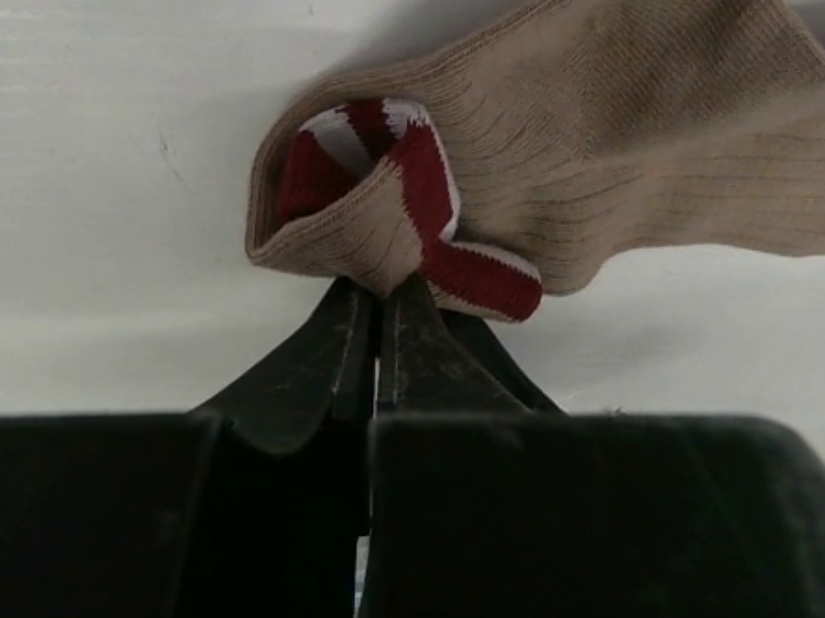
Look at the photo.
Lining my fingers up with the tan sock at (656, 106) takes a sideways move of 0.051 meters right.
The photo places the tan sock at (656, 106) at a depth of 0.135 meters.
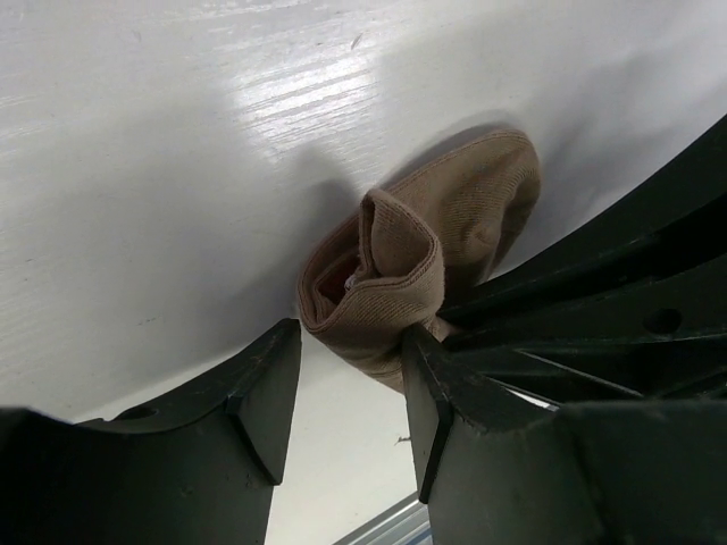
Lining my fingers up with the tan sock at (379, 250) takes a sideways move of 0.010 meters right.
The photo places the tan sock at (379, 250) at a depth of 0.129 meters.
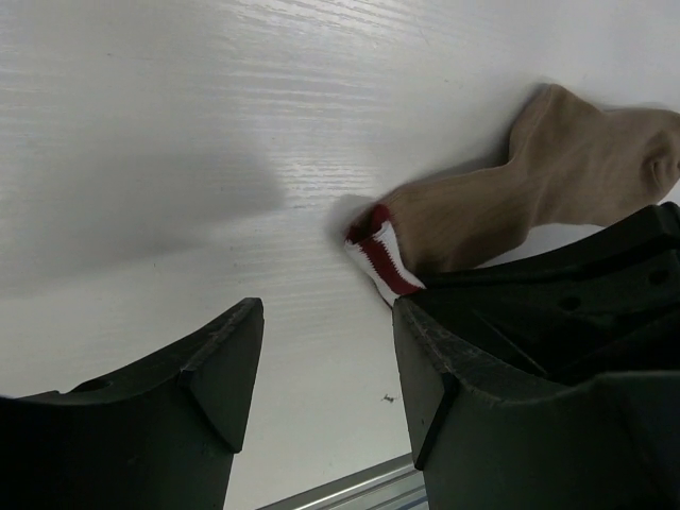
Lining my fingers up with the tan sock at (587, 165) takes a sideways move of 0.154 meters right.
The photo places the red-white striped cuff at (372, 249) at a depth of 0.200 meters.
